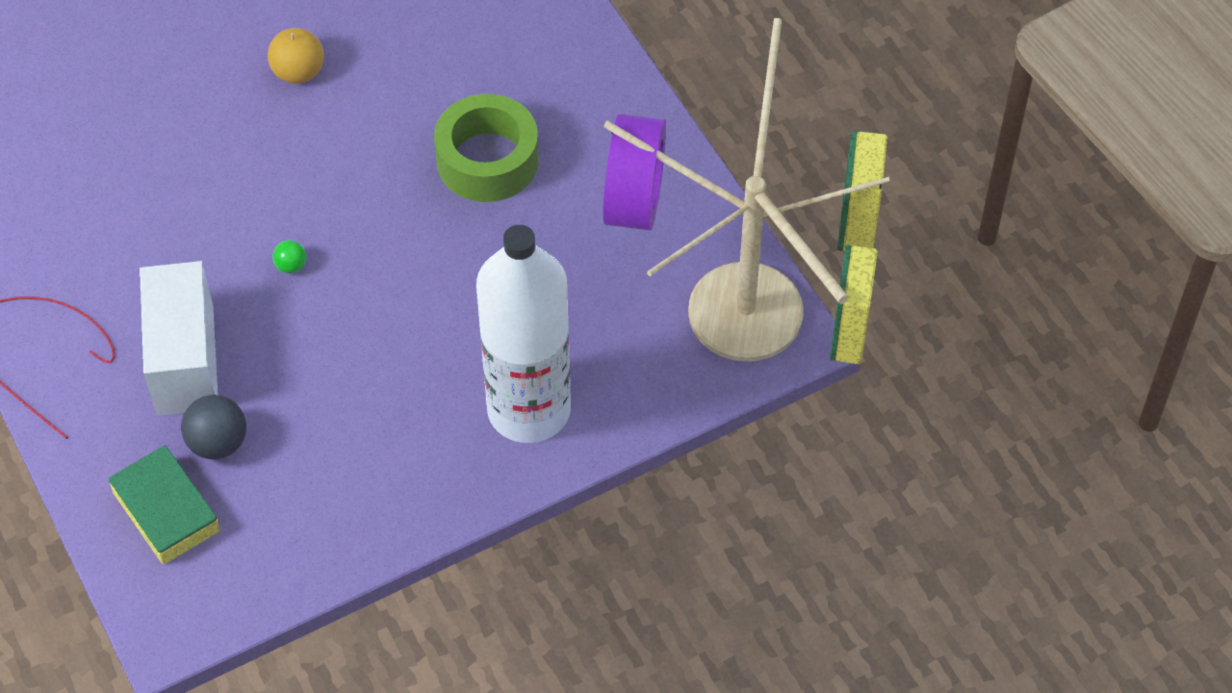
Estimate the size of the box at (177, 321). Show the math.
Real span ≈ 15.5 cm
Edges: (174, 264), (182, 412)
Apparent span = √((182 − 174)² + (412 − 264)²) = 148 px
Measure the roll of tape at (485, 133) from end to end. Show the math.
Real span ≈ 12.3 cm
Edges: (484, 94), (489, 201)
Apparent span = √((489 − 484)² + (201 − 94)²) = 107 px
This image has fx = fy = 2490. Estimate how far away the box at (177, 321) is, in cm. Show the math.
Depth = focal length × real span ÷ apparent span = 2490 × 15.5 ÷ 148 = 260.8 cm
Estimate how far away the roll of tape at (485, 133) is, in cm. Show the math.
Depth = focal length × real span ÷ apparent span = 2490 × 12.3 ÷ 107 = 286.2 cm
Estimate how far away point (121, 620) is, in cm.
248.7
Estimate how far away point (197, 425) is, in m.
2.54
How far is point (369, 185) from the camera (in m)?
2.77
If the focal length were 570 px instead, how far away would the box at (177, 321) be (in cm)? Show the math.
Depth = focal length × real span ÷ apparent span = 570 × 15.5 ÷ 148 = 59.7 cm
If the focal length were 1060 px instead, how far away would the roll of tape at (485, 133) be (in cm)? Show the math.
Depth = focal length × real span ÷ apparent span = 1060 × 12.3 ÷ 107 = 121.9 cm
